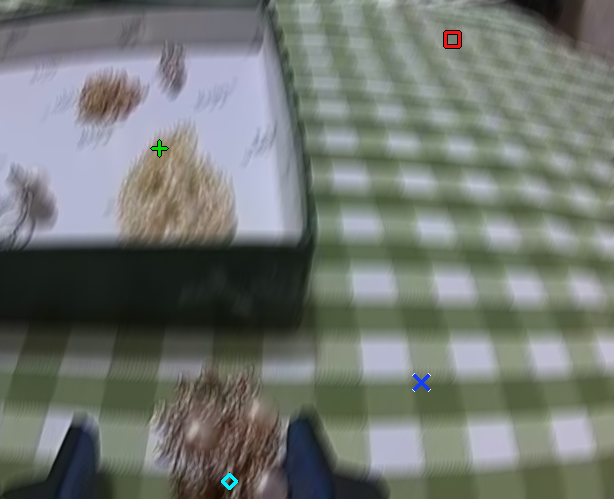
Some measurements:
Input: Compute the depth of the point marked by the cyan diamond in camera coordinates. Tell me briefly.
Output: That's 0.114 m.
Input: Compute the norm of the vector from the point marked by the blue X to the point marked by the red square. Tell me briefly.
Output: It's about 0.278 m.
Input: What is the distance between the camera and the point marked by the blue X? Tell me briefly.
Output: 0.148 m.
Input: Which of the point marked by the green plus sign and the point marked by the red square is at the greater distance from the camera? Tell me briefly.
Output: My answer is the point marked by the red square.
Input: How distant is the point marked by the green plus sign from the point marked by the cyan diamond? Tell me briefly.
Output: It comes to 0.123 m.
